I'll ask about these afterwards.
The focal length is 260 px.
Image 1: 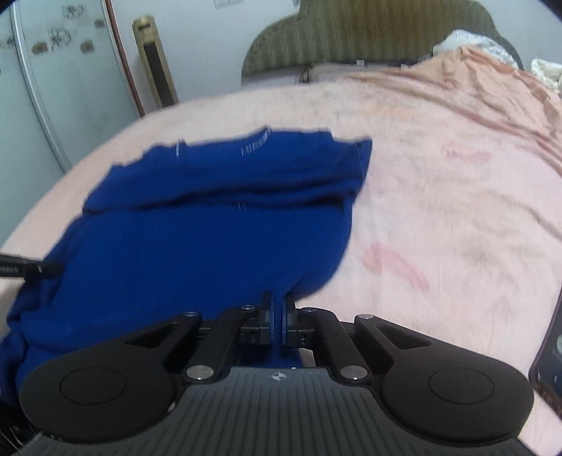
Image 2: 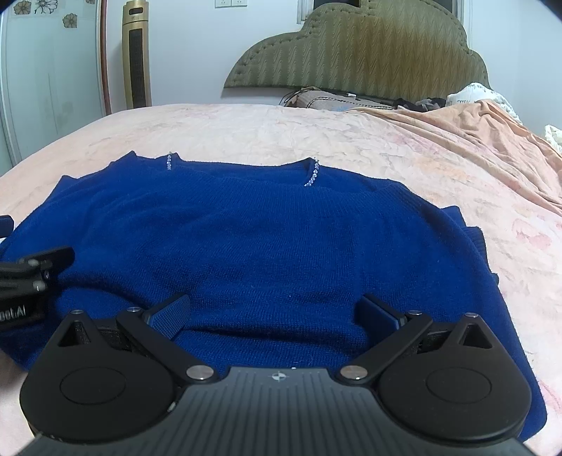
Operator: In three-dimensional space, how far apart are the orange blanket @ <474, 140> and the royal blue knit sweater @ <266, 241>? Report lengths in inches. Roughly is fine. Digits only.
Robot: 24
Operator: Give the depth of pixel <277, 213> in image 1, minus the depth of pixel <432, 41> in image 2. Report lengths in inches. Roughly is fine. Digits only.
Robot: -32
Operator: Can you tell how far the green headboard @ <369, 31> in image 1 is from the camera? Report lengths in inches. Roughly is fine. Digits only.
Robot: 44
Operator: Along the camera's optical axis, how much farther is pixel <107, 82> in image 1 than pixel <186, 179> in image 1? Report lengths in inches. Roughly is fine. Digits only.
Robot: 31
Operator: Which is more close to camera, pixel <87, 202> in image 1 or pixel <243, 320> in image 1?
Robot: pixel <243, 320> in image 1
